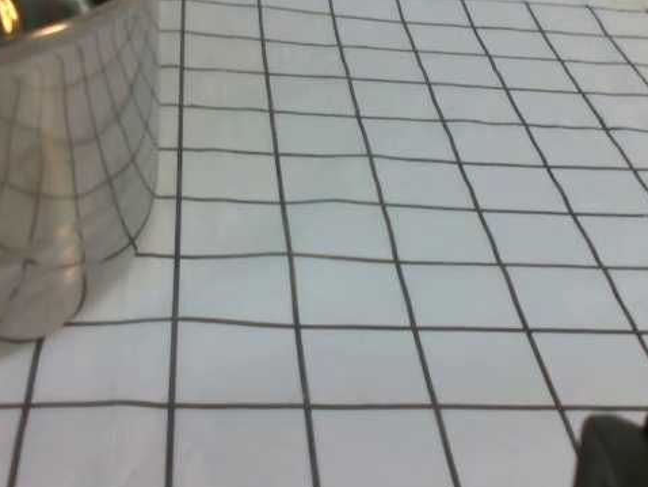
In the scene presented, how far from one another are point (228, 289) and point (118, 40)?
4.40 inches

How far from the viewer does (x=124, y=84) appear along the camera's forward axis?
0.265 metres

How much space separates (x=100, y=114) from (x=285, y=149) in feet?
0.483

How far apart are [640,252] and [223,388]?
208mm

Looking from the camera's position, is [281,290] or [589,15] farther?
[589,15]

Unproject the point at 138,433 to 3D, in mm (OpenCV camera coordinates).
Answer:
(-61, 62, 270)

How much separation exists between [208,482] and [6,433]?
66mm

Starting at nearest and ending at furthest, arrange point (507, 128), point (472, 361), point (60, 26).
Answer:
point (60, 26) → point (472, 361) → point (507, 128)

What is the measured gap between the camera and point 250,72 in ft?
1.452

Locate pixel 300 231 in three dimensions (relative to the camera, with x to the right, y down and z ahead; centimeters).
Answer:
(-1.0, -0.5, 35.6)

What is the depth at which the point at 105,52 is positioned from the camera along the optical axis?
0.802 ft

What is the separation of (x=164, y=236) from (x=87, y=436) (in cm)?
9.9

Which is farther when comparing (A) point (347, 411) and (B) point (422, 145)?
(B) point (422, 145)

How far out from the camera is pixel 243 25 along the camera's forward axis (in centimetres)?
47.8

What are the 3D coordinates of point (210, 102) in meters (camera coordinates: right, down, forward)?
(-0.057, -0.072, 0.417)

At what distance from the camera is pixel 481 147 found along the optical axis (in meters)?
0.424

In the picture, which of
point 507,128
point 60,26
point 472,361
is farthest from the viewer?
point 507,128

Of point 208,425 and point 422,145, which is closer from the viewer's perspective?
point 208,425

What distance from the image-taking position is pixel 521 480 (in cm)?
28.1

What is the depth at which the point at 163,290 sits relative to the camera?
318 millimetres

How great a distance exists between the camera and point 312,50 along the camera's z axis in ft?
1.539

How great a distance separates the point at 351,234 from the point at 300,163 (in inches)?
2.05

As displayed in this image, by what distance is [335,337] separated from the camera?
1.031ft
